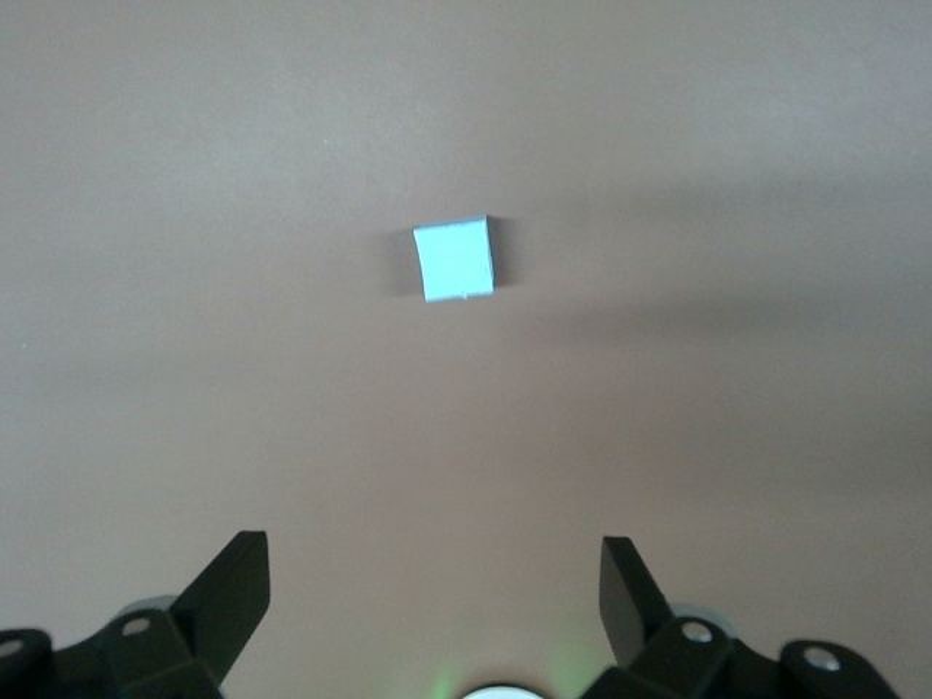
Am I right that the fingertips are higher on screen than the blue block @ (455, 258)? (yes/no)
No
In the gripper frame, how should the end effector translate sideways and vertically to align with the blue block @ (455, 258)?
0.4 cm to the left, then 11.7 cm up
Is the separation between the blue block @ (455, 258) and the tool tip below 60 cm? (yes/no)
Yes
